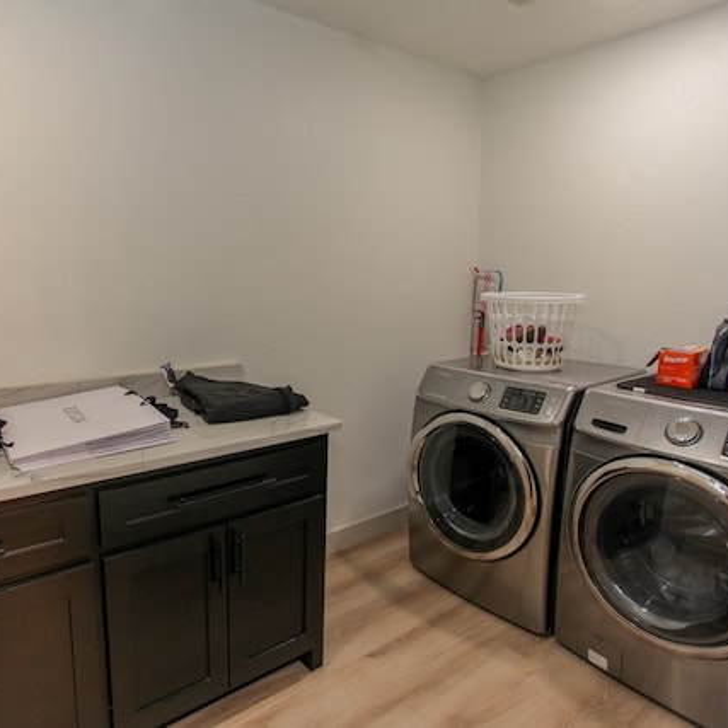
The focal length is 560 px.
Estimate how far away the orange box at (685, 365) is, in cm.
187.7
